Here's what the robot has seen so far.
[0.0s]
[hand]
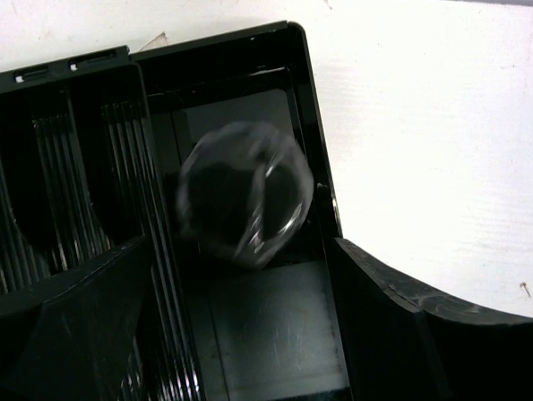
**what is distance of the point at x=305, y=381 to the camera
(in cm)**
~21.2 centimeters

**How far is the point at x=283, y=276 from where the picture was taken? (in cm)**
~21.2 centimeters

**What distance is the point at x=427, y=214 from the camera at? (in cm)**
~21.5 centimeters

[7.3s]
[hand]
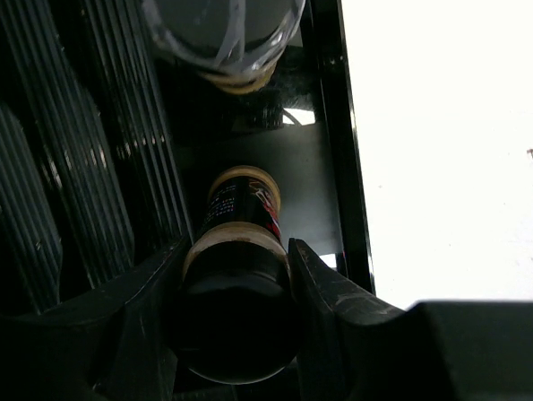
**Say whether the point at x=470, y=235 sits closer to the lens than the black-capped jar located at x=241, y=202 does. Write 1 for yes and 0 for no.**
0

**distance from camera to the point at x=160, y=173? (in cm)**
~19.6 centimeters

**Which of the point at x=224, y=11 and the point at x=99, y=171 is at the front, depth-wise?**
the point at x=224, y=11

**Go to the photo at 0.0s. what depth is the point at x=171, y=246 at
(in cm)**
~20.3 centimeters

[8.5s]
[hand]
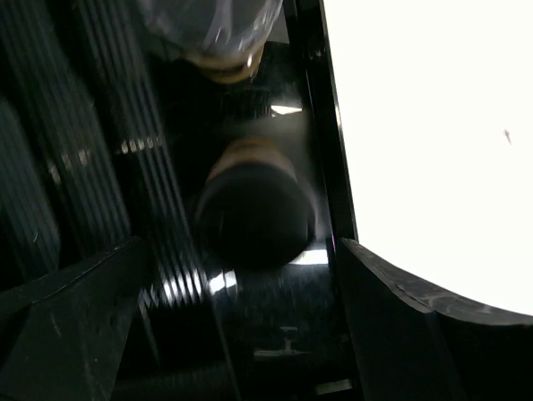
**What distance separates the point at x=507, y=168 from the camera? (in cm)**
~22.4 centimeters

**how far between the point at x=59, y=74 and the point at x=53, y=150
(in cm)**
~4.2 centimeters

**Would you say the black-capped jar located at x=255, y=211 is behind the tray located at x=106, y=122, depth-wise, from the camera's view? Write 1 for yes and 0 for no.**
0

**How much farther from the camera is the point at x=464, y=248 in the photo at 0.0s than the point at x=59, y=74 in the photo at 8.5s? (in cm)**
3.2 centimeters

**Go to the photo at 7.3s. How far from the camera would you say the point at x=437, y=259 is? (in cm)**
~22.3 centimeters

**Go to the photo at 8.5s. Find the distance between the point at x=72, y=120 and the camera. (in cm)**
~19.0 centimeters

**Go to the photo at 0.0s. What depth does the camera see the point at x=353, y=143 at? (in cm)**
~21.4 centimeters

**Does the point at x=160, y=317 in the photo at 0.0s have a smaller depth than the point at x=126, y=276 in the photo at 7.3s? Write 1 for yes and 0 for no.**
0

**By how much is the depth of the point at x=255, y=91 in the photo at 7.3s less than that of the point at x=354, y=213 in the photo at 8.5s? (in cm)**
3.1 centimeters

